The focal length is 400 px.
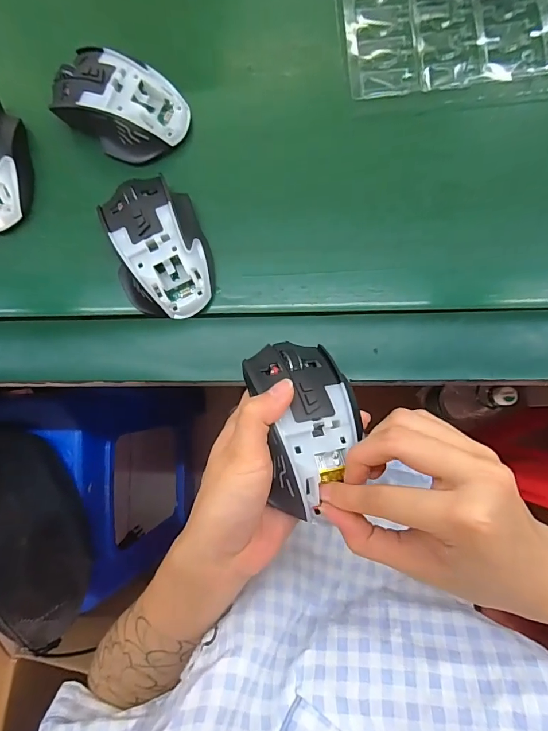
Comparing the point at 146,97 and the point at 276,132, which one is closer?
the point at 146,97

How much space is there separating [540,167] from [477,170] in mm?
44

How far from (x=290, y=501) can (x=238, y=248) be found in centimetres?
21.0

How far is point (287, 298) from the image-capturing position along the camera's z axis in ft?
1.054

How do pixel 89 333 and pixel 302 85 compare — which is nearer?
pixel 89 333

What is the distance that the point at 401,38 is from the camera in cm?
34.2

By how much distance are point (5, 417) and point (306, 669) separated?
48.1 cm

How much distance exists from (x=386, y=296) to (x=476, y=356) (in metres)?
0.078

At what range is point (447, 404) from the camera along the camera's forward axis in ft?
2.864

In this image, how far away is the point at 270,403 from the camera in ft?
0.705

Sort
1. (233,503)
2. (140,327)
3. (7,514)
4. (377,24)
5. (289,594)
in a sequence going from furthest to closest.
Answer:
(7,514), (377,24), (140,327), (289,594), (233,503)

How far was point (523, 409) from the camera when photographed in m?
0.892

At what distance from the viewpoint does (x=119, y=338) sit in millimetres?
313

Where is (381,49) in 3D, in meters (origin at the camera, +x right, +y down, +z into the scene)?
(0.085, -0.255, 0.343)

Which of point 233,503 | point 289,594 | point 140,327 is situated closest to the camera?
point 233,503

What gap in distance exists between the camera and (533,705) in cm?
20.3

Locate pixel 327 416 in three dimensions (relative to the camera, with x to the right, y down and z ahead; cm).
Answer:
(3.0, 3.0, 23.2)

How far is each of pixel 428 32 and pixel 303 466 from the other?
0.359 meters

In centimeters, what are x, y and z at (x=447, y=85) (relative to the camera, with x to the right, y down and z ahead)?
(13.6, -22.2, 34.0)

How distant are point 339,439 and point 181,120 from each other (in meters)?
0.289

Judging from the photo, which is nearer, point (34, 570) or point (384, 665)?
point (384, 665)

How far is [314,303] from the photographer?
31.9 cm

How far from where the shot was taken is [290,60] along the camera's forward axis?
357mm
